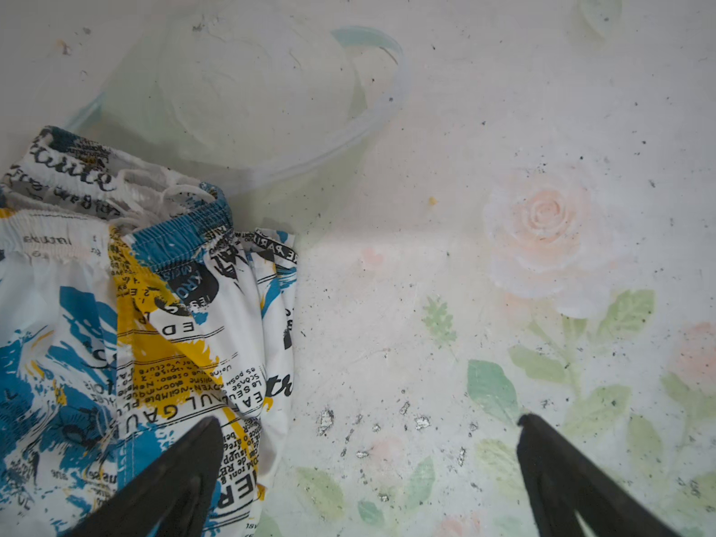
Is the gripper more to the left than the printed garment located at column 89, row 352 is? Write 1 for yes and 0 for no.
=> 0
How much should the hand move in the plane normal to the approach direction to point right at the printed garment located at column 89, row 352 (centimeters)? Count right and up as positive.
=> (-16.0, -3.4)
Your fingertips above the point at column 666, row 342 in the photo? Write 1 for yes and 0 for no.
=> 0
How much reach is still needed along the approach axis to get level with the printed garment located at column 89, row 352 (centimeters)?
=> 7.5
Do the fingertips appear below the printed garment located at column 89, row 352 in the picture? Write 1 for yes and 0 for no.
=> 1
